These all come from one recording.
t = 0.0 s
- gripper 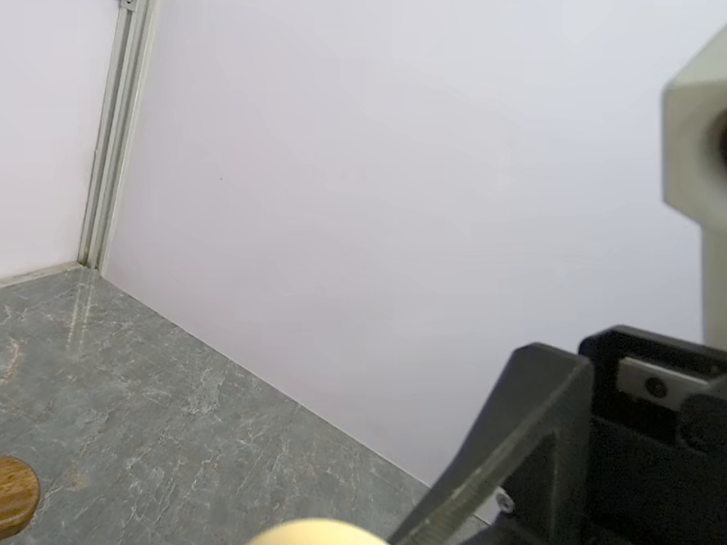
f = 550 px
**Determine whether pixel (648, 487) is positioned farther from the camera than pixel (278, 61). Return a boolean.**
False

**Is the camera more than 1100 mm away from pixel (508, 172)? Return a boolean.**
False

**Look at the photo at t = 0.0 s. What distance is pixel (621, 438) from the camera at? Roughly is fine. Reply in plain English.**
It's 153 mm away.

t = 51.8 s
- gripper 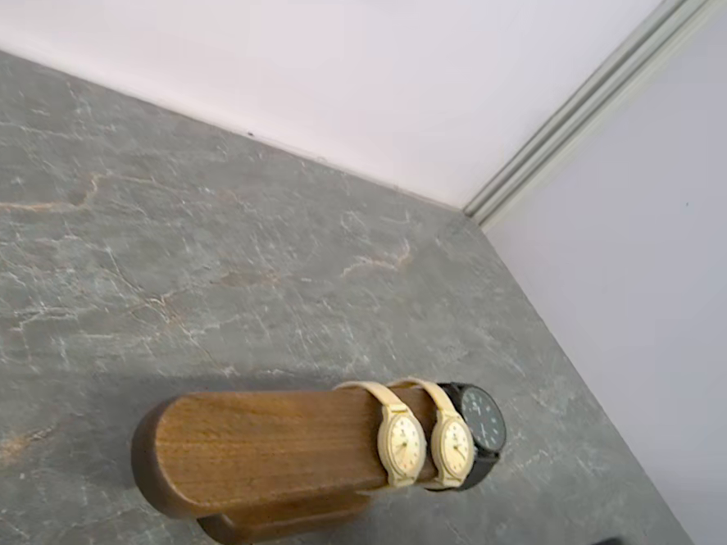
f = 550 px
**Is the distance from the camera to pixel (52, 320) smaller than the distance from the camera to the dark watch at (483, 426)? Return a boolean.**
True

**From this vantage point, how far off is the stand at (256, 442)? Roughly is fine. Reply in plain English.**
239 mm from the camera.

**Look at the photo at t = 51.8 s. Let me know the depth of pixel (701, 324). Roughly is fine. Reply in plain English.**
I'd estimate 762 mm.

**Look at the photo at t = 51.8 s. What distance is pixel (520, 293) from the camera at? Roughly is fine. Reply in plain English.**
I'd estimate 834 mm.

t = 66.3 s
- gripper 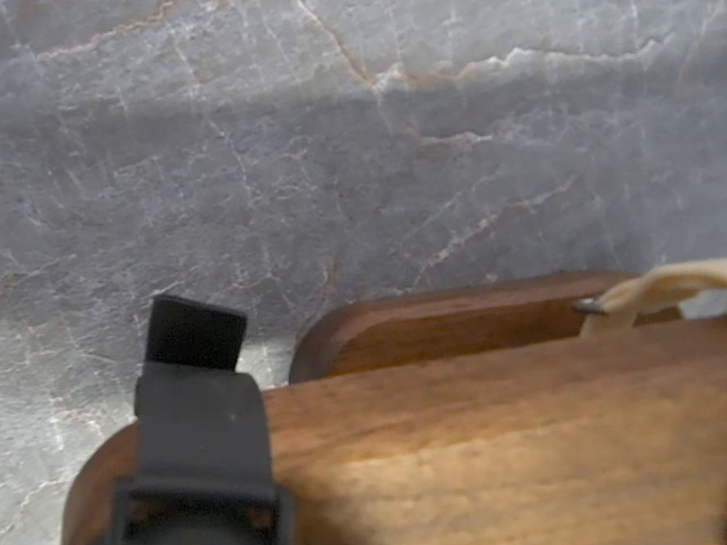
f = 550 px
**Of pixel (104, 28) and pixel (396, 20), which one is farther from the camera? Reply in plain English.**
Pixel (396, 20) is further away.

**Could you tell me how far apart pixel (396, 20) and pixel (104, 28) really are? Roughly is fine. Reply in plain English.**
Looks like 86 mm.

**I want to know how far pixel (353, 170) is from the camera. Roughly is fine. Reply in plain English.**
About 178 mm from the camera.

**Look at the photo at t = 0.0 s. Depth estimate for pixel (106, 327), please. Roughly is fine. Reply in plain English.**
Pixel (106, 327) sits about 659 mm away.

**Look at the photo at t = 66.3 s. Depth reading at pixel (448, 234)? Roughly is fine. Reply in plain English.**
Roughly 193 mm.

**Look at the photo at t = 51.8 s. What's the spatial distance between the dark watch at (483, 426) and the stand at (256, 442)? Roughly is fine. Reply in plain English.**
That's roughly 170 mm.

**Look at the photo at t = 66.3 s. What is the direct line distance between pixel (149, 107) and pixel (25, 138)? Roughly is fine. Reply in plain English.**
Estimated: 35 mm.

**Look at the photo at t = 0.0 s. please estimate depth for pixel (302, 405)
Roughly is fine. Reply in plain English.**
It's about 742 mm away.

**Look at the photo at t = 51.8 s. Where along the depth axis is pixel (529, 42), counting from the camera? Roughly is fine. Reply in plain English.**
The depth is 792 mm.

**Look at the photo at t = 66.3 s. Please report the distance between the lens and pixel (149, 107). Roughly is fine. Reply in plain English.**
151 mm, roughly.

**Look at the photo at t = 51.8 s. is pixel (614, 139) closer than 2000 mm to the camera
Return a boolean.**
True

